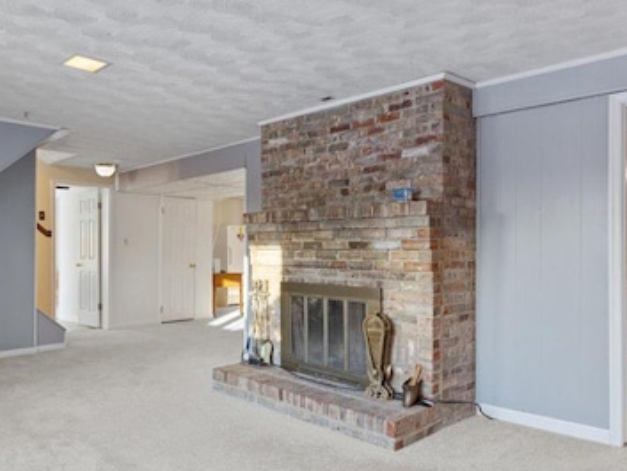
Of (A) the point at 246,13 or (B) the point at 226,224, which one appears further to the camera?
(B) the point at 226,224

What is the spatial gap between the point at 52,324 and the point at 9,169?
5.75 ft

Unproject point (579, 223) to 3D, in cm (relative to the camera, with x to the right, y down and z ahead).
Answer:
(162, -7, 363)

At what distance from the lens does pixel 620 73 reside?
3.44 metres

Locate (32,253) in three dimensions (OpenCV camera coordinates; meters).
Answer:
(-3.03, 0.19, 5.72)

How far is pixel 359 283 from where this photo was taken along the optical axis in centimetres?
404

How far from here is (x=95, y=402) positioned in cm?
393

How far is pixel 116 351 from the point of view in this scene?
583 cm

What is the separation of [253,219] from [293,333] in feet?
3.40

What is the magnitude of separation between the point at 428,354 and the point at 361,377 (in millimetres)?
538

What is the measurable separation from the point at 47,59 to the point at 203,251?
5560 mm

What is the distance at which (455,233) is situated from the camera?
3881mm

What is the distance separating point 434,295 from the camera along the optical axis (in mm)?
3677

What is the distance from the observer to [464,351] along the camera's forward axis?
155 inches

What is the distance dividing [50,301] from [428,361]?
549cm

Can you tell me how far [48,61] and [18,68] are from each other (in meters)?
0.27

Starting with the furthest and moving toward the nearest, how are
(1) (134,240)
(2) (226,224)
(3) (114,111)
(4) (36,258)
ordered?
(2) (226,224) → (1) (134,240) → (4) (36,258) → (3) (114,111)

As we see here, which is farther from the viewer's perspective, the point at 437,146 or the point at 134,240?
the point at 134,240

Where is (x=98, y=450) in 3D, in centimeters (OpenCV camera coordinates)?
(-121, 121, 301)

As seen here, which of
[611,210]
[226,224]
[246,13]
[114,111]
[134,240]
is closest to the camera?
[246,13]

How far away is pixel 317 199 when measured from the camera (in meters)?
4.53

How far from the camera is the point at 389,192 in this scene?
4.02 metres

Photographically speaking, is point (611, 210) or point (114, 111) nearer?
point (611, 210)
